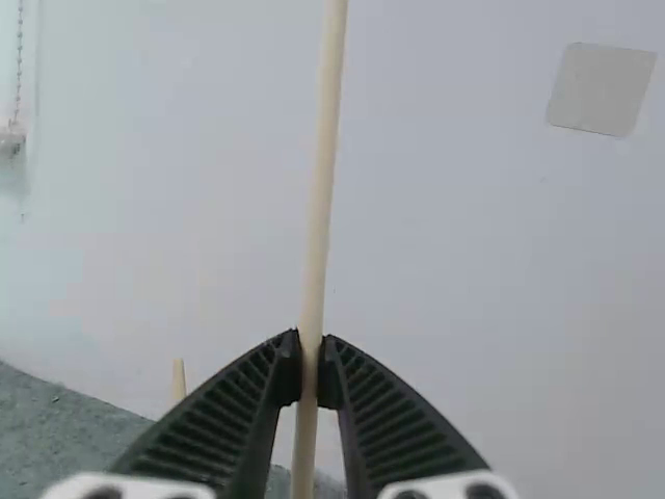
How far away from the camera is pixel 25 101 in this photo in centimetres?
50.0

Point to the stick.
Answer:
(323, 155)

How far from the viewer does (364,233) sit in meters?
0.395

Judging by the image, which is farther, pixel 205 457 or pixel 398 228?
pixel 398 228

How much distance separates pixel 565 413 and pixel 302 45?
360 mm

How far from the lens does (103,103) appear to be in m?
0.466

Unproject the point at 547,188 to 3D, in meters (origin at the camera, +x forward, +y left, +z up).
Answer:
(0.341, -0.148, 0.045)

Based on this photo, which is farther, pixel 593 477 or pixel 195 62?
pixel 195 62

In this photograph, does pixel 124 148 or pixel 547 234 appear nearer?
pixel 547 234

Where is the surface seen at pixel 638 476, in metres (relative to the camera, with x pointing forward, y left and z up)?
(0.349, -0.221, -0.169)

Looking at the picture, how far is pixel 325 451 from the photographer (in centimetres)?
43.6

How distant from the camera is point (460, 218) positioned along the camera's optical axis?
0.366 m

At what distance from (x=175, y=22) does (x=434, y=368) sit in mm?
383

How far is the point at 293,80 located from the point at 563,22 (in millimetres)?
207

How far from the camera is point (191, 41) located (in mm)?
423

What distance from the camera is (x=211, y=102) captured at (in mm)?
425

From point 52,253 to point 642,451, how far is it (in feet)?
1.928

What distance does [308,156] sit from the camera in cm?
40.2
